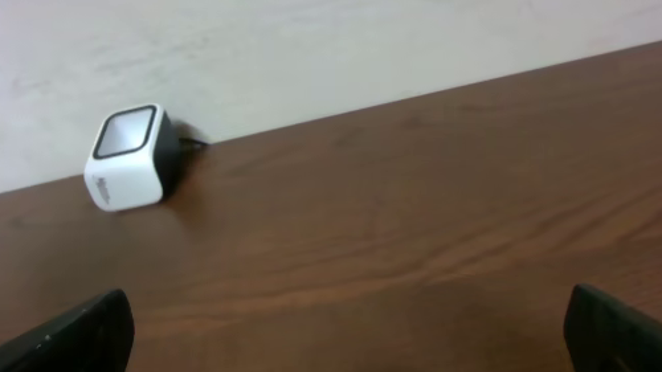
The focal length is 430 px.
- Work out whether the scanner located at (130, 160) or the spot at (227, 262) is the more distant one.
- The scanner located at (130, 160).
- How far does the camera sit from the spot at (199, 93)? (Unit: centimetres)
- ~58.1 centimetres.
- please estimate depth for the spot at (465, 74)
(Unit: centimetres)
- ~58.3 centimetres.
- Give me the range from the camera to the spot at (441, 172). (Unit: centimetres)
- ~43.9 centimetres.
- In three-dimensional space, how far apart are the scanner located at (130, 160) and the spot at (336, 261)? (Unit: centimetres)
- ~27.0 centimetres.
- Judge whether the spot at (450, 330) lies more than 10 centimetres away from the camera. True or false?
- True.
